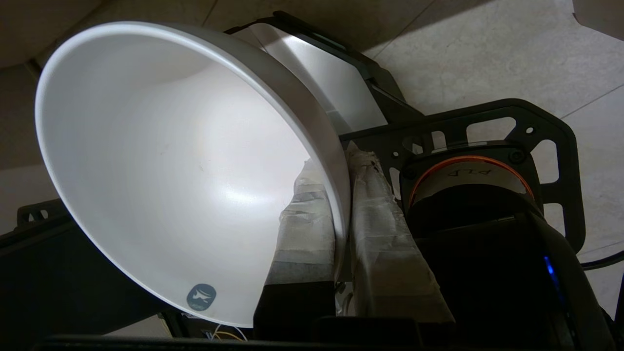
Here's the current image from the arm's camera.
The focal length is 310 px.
Taking depth into account, pixel x=441, y=122 and the tiled floor located at x=487, y=54 are 43.0 cm apart.
As far as I can tell, the tiled floor located at x=487, y=54 is 58.0 cm from the camera.
In camera coordinates, pixel x=345, y=80 has a depth of 45.8 cm.
